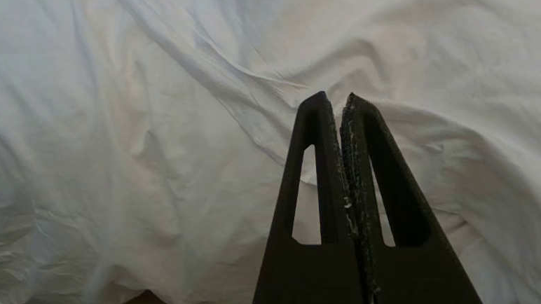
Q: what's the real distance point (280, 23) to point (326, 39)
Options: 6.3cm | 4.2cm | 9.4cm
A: 4.2cm
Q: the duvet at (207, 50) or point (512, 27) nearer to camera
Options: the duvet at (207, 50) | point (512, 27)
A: point (512, 27)
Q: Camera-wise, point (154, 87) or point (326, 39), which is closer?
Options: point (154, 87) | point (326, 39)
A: point (326, 39)
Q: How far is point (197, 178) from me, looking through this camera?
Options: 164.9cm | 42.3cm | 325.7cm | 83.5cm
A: 42.3cm
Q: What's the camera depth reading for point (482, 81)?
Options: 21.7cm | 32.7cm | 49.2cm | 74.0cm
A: 32.7cm
